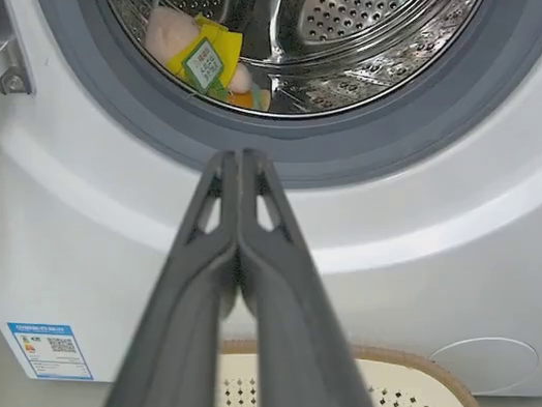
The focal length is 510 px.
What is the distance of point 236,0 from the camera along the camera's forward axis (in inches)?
26.77

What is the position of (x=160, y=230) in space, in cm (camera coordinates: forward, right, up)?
(44.4, -9.8, -2.3)

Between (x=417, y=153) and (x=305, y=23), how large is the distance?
39.4 cm

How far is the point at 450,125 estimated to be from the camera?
0.364 metres

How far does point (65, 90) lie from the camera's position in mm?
360

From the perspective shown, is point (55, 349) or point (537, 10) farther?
point (55, 349)

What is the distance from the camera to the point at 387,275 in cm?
44.8

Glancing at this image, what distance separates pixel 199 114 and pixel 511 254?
0.936 feet

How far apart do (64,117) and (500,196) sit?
1.127ft

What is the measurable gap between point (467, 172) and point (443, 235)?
0.060 metres

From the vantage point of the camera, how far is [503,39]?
1.074 feet

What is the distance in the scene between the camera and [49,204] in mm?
409

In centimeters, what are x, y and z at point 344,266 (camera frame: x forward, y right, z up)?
(44.8, 6.1, -5.4)

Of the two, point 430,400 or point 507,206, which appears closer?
point 507,206

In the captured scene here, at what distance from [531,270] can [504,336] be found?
95mm

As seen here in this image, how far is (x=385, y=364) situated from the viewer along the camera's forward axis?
0.490m

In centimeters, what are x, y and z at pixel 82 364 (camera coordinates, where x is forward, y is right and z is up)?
(57.5, -21.1, -17.6)

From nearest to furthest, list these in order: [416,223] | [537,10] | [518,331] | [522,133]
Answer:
[537,10] → [522,133] → [416,223] → [518,331]

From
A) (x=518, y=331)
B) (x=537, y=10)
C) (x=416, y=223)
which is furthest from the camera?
(x=518, y=331)

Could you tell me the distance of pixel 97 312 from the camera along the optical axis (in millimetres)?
507

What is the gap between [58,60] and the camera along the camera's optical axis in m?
0.343

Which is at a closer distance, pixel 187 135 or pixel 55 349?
pixel 187 135

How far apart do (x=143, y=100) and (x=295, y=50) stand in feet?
1.357
